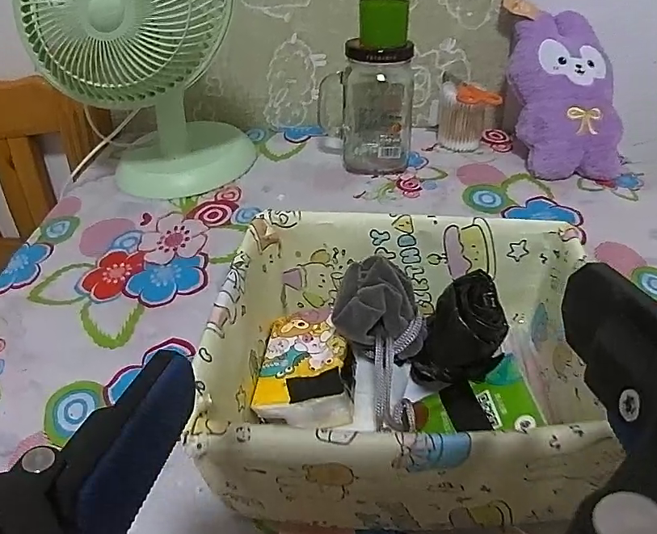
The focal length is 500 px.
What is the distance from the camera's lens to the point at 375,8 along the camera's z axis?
44.0 centimetres

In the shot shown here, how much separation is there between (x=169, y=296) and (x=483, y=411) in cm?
26.3

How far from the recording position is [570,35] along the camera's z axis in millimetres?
506

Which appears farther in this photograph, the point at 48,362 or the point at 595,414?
the point at 48,362

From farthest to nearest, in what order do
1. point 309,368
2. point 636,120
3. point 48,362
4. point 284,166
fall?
point 636,120, point 284,166, point 48,362, point 309,368

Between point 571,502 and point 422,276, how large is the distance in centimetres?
16.3

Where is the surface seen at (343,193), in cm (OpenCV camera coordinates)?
(1.5, -7.6, 51.0)

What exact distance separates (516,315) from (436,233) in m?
0.085

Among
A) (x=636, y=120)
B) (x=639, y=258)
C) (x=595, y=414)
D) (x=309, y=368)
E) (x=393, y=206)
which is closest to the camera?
(x=595, y=414)

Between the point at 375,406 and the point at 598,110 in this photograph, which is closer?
the point at 375,406

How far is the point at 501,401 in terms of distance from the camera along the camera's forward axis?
0.234 m

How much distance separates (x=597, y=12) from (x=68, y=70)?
63.8 cm

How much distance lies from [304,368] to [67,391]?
0.184m

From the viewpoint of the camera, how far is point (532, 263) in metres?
0.293

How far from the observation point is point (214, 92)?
629 millimetres

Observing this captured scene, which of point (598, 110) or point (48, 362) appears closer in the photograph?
point (48, 362)

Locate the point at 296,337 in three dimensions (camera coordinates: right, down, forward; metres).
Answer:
(-0.019, 0.040, 0.284)

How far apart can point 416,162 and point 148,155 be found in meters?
0.317

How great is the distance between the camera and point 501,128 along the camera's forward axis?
63.2cm

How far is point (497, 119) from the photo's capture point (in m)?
0.632

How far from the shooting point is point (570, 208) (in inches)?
18.57

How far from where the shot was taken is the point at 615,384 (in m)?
0.066

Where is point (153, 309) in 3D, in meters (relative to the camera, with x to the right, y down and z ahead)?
(-0.140, 0.035, 0.381)
